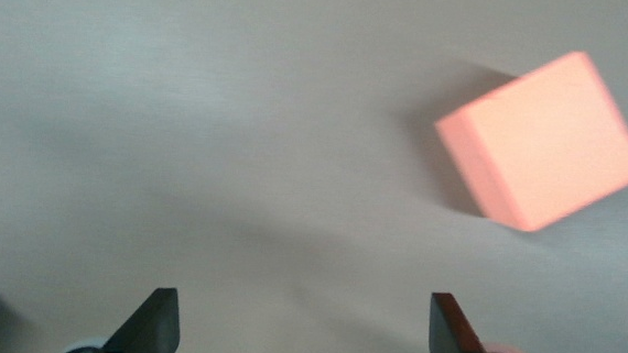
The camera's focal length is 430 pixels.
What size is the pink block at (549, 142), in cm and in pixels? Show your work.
Real size: about 8.1 cm
Edges: (468, 184), (617, 109)
Size in the image = sqrt((617 - 468)^2 + (184 - 109)^2) = 167 px
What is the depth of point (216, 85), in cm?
25.7
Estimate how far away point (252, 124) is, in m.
0.254
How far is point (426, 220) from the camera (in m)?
0.245
